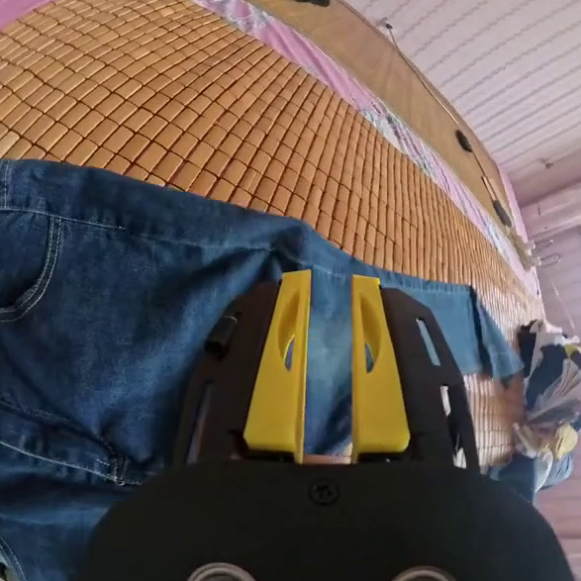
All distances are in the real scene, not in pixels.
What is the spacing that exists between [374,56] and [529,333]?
4.115 ft

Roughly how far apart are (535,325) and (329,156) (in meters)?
0.988

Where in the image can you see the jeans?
(103, 323)

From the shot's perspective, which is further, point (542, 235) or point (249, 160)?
point (542, 235)

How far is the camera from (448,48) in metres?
1.065

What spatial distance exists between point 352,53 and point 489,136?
1461 millimetres

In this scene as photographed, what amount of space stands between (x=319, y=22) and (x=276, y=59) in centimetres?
49.9

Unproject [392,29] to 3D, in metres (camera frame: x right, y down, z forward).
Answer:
(0.526, -1.506, 1.079)

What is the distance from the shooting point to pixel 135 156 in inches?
11.02

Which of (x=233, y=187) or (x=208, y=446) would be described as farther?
(x=233, y=187)

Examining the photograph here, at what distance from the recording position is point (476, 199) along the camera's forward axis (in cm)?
94.3

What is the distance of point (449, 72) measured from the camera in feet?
3.913

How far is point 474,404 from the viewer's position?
524mm

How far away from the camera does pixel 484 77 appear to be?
1.126m

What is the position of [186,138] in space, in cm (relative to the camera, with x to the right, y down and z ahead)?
(-14.2, -19.5, 32.1)

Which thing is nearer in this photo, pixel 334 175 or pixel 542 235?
pixel 334 175

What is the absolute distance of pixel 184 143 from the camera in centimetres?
31.9

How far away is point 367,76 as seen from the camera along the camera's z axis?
0.722 meters
